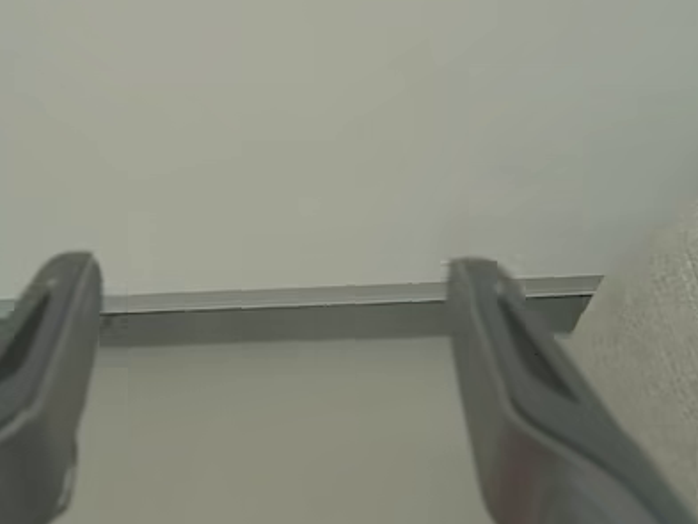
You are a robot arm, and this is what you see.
<question>Is the spot at pixel [674, 420] or the spot at pixel [457, 480] the nearer one? Reply in plain English.</question>
<answer>The spot at pixel [674, 420], it seems.</answer>
<question>Is the spot at pixel [340, 226] or the spot at pixel [686, 462] the nearer one? Reply in plain English.</question>
<answer>The spot at pixel [686, 462], it seems.</answer>
<question>Is the spot at pixel [412, 304] or the spot at pixel [199, 484] the nearer one? Reply in plain English.</question>
<answer>The spot at pixel [199, 484], it seems.</answer>
<question>how far away is the spot at pixel [686, 462] from the spot at pixel [412, 304]
Reply in plain English.</question>
<answer>About 51.8 cm.</answer>
<question>Measure the spot at pixel [199, 484] to the spot at pixel [340, 226], straight line. Reply in plain English.</question>
<answer>Looks like 22.9 cm.</answer>
<question>please estimate depth for the spot at pixel [455, 206]
Reply in plain English.</question>
<answer>69.0 cm.</answer>
<question>Distance from the spot at pixel [455, 206] to the spot at pixel [674, 420]? Reply in plain English.</question>
<answer>My estimate is 37.5 cm.</answer>
